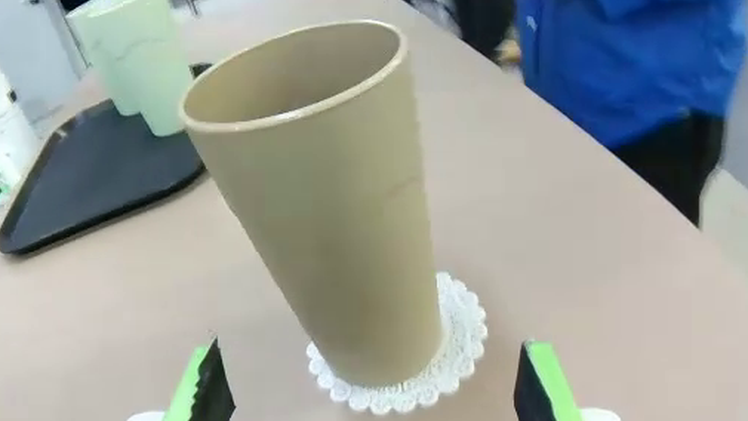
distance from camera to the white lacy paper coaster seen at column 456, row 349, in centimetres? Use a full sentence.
The depth of the white lacy paper coaster seen at column 456, row 349 is 26.4 centimetres.
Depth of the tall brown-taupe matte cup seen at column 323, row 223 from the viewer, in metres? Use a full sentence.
The distance between the lens and the tall brown-taupe matte cup seen at column 323, row 223 is 0.180 metres.
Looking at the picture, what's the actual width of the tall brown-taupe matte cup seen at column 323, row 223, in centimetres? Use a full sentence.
The width of the tall brown-taupe matte cup seen at column 323, row 223 is 7.1 centimetres.
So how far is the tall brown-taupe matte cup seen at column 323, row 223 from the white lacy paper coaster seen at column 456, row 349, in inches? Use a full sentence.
From the tall brown-taupe matte cup seen at column 323, row 223 to the white lacy paper coaster seen at column 456, row 349 it is 4.8 inches.
